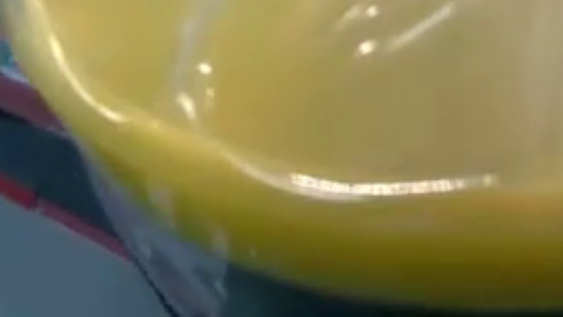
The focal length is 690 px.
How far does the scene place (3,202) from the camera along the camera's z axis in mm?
1372

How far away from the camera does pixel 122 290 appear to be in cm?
119.4

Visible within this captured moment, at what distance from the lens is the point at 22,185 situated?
1.241 metres

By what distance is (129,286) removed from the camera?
1.197 m

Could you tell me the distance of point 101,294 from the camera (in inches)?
47.44

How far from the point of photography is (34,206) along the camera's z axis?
1.242 metres
